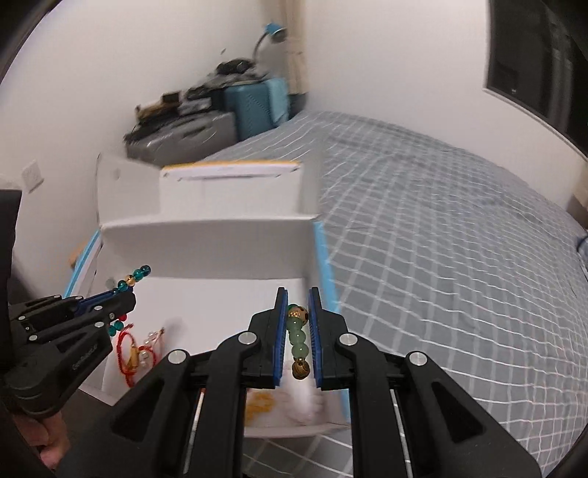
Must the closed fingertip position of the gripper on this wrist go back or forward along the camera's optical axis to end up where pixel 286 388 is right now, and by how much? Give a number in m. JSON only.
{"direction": "forward", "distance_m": 0.103}

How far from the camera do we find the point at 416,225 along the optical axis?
1.638 ft

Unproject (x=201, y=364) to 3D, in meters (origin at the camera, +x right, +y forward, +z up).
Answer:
(-0.036, 0.067, -0.045)

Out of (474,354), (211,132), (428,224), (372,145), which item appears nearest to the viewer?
(474,354)

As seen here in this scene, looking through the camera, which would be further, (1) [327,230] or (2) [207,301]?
(1) [327,230]

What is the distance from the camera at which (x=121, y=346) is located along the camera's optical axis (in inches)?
9.30

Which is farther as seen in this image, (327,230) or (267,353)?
(327,230)

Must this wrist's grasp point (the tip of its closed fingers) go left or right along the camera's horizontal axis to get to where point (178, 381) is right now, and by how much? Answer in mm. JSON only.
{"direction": "left", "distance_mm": 37}

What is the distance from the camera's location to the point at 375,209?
1.783ft

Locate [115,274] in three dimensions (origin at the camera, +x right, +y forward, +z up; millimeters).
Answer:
(-310, 283, -59)

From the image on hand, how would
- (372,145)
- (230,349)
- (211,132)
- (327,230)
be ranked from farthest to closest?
1. (372,145)
2. (211,132)
3. (327,230)
4. (230,349)

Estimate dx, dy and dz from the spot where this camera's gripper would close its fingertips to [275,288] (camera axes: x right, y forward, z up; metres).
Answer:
(-0.039, 0.211, -0.038)

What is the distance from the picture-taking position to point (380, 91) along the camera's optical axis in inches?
36.58

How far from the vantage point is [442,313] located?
312 millimetres

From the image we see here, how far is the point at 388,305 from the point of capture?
1.065 feet

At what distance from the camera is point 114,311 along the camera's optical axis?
0.395ft

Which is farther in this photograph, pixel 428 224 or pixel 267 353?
pixel 428 224

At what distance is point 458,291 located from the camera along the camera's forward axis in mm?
345

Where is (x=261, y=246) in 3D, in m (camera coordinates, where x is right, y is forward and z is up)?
(-0.052, 0.303, -0.009)

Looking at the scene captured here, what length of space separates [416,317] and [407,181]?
1.729ft

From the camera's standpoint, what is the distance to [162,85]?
680 millimetres

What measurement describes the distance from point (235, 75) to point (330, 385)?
117.6cm

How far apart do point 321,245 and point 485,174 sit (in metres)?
0.976

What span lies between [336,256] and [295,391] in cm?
24.0

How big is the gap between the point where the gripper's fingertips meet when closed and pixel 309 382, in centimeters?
17.7

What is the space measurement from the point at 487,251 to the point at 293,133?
0.877 meters

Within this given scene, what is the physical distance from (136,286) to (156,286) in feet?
0.141
